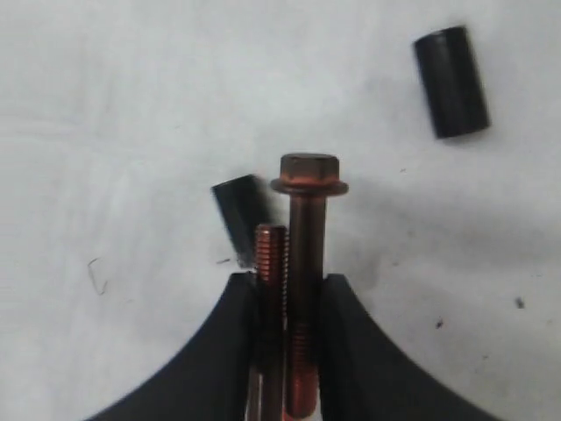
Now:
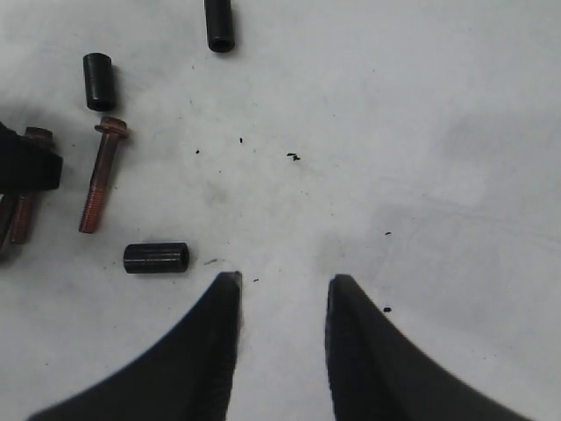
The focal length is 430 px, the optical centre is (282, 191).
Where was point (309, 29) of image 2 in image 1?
out of view
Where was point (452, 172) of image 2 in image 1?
out of view
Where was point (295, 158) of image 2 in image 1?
out of view
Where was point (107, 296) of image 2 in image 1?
out of view
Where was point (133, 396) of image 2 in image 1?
on the gripper
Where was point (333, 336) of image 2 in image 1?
on the gripper
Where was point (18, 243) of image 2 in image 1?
out of view
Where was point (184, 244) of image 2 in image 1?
out of view
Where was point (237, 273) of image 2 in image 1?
out of view
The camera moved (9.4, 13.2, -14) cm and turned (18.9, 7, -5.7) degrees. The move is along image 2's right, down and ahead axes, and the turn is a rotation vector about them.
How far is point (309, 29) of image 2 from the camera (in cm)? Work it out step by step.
In image 1: out of view, so can't triangulate
Depth ≈ 29.0 cm
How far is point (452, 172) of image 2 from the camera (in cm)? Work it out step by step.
In image 1: out of view, so can't triangulate
Depth ≈ 26.4 cm
